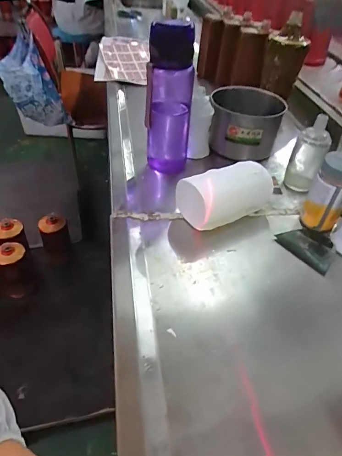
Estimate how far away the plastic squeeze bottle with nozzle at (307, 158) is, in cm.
60.2
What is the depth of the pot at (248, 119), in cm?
68.9
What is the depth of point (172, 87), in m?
0.553
